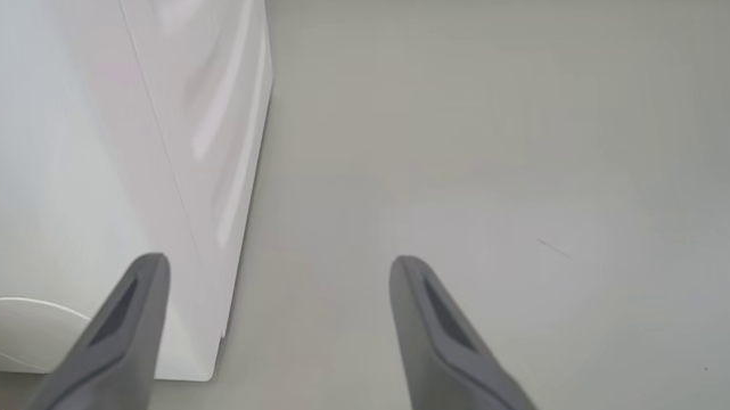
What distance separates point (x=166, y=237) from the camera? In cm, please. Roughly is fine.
31 centimetres.
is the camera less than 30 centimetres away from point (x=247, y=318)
No.
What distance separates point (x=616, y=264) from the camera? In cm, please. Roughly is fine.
53 centimetres.
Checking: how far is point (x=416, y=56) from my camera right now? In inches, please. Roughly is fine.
31 inches.
